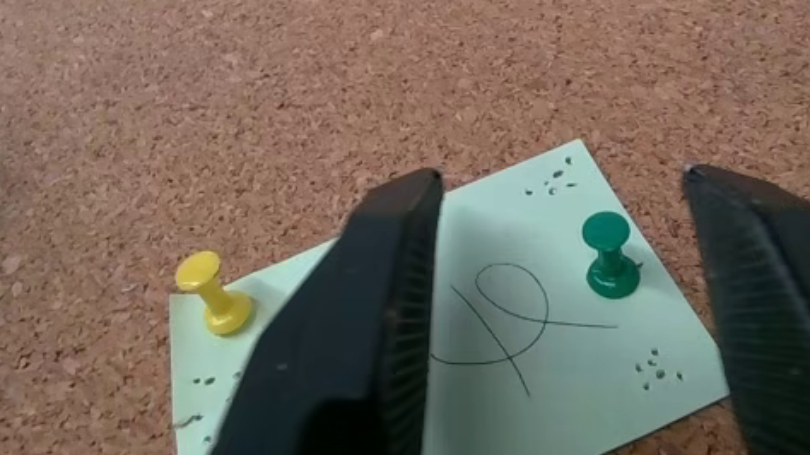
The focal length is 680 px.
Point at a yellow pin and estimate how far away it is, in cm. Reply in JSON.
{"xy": [212, 291], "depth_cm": 10.1}
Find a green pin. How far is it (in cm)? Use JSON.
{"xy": [607, 252], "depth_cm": 9.3}
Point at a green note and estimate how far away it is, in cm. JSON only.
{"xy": [455, 360], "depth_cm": 9.6}
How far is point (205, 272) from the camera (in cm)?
10.0
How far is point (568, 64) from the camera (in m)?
0.138
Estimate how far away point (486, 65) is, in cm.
14.2
